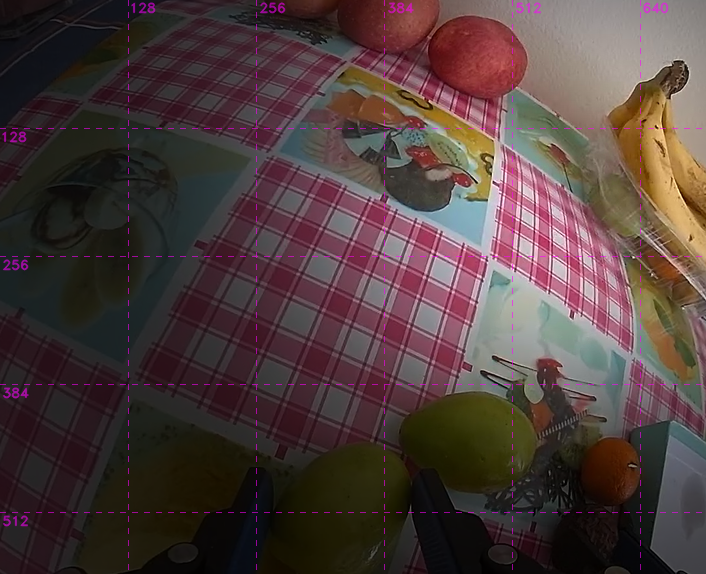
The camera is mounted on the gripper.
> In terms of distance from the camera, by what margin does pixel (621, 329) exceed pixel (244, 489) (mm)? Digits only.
122
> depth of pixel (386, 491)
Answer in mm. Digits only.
102
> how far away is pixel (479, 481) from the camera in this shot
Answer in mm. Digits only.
123
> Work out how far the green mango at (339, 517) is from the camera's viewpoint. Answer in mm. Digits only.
94
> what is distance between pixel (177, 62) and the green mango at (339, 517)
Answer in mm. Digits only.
256
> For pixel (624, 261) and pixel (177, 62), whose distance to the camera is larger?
pixel (624, 261)
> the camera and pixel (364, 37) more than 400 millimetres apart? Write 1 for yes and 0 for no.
0
